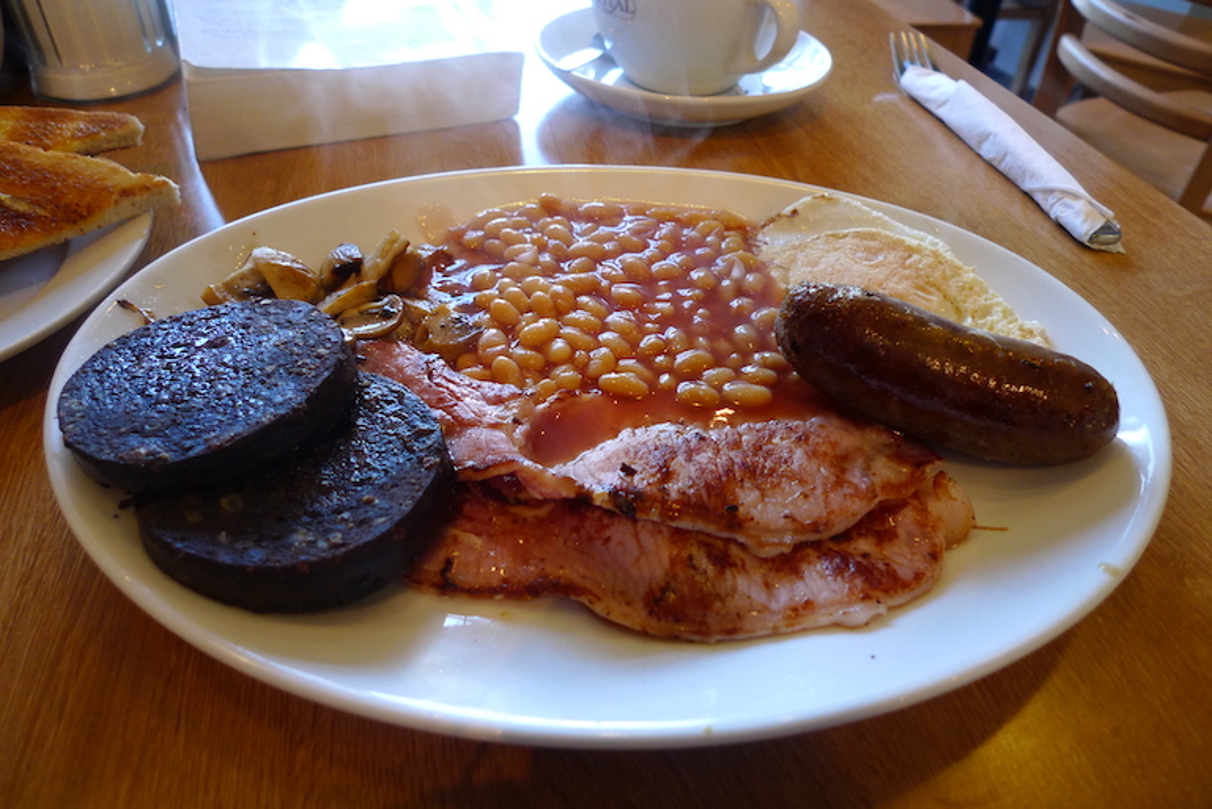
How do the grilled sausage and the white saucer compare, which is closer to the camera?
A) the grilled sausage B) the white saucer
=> A
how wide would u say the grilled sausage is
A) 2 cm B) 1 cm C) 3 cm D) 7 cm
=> C
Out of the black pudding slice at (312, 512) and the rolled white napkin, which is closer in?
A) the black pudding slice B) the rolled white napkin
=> A
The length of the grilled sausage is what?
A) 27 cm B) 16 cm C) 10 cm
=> C
